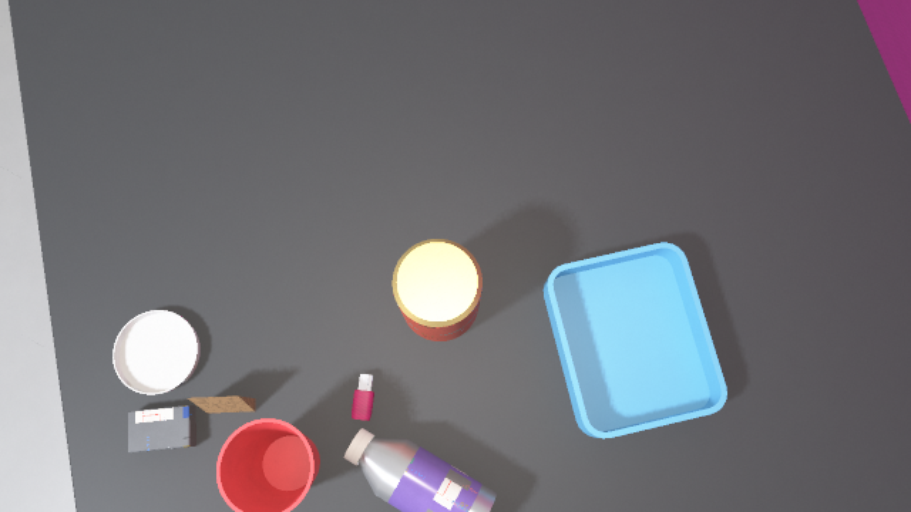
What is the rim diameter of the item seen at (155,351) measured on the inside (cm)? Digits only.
7.6
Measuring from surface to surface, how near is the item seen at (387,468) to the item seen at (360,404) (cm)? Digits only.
1.1
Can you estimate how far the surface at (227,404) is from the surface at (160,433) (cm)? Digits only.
6.7
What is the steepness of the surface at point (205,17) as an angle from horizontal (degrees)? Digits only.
0
